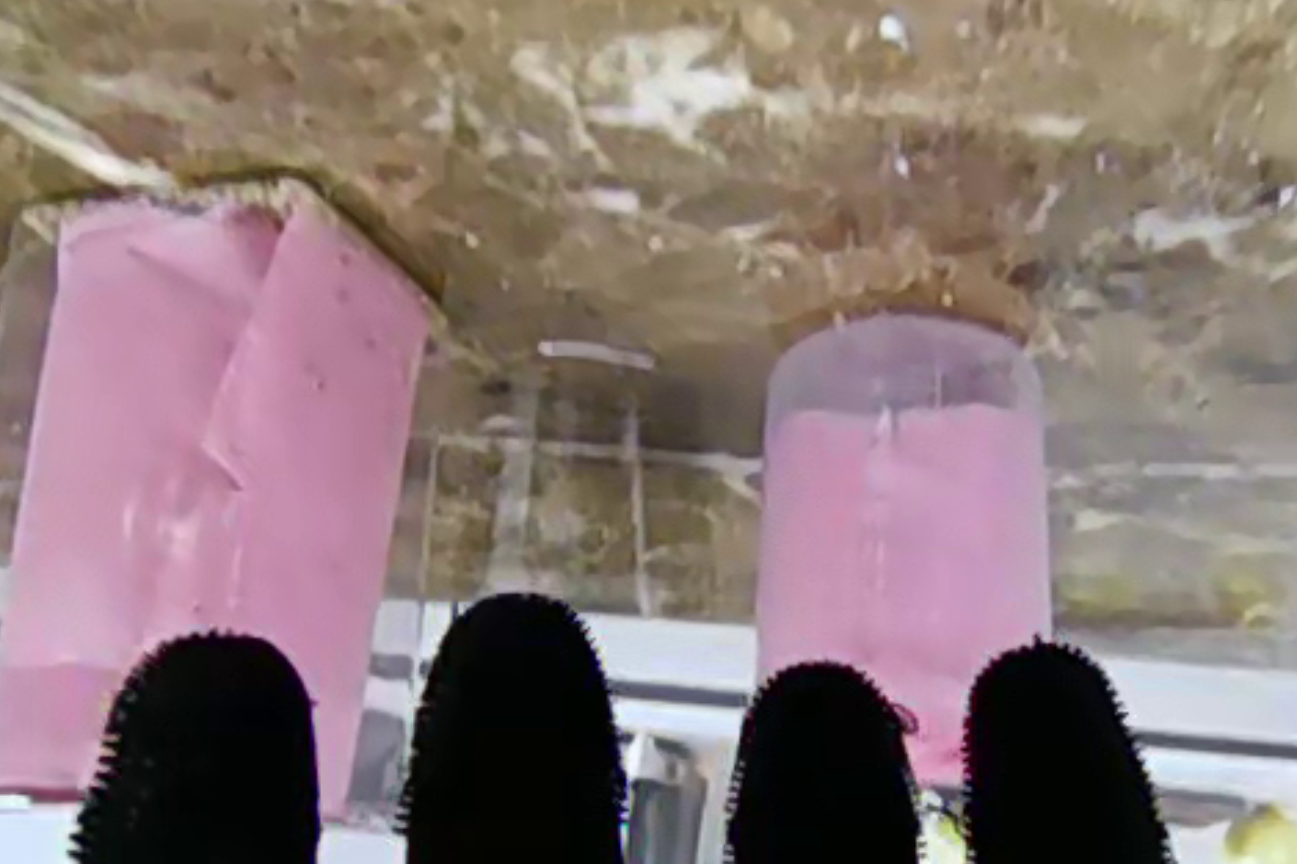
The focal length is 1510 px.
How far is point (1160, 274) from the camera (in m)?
0.284
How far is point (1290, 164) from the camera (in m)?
0.246
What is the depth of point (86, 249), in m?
0.258
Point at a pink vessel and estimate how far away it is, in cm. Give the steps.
Position in the image: (909, 487)
Edge pixels: (760, 550), (1047, 550)
Size in pixels = 1047 - 760 = 287 px
True size: about 5.7 cm
Distance from the camera = focal length * true size / size in pixels = 1510 * 5.7 / 287 = 30.0 cm
